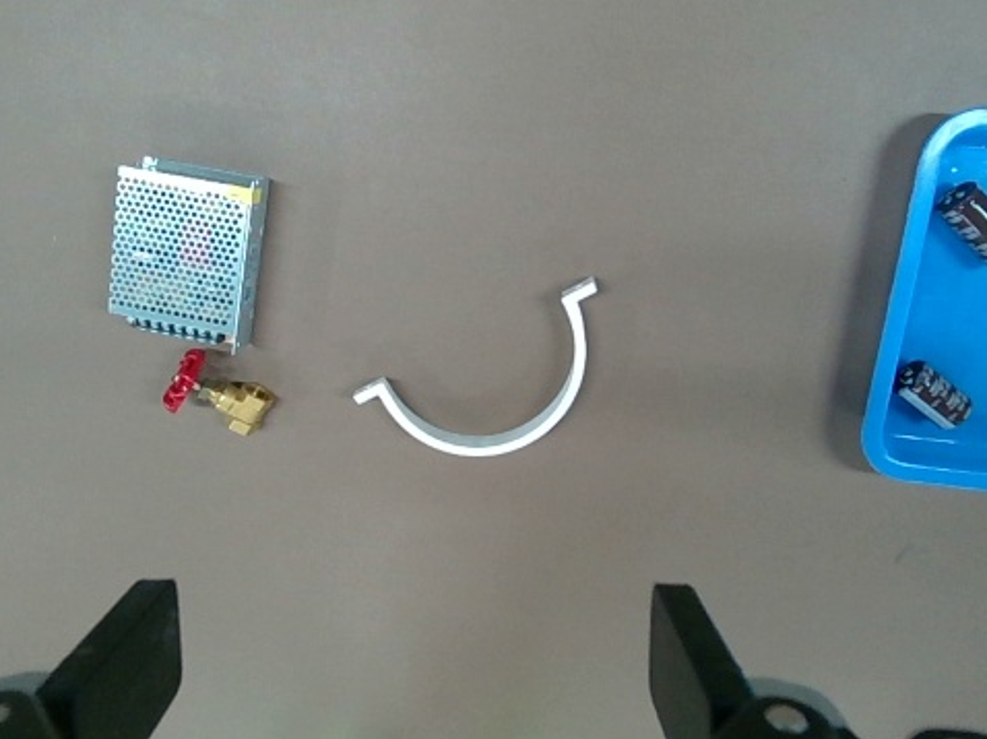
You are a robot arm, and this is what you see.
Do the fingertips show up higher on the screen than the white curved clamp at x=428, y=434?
No.
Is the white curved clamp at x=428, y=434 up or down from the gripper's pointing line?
Down.
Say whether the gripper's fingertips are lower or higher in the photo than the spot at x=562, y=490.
Lower.
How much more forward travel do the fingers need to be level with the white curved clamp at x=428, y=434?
0.44 m.
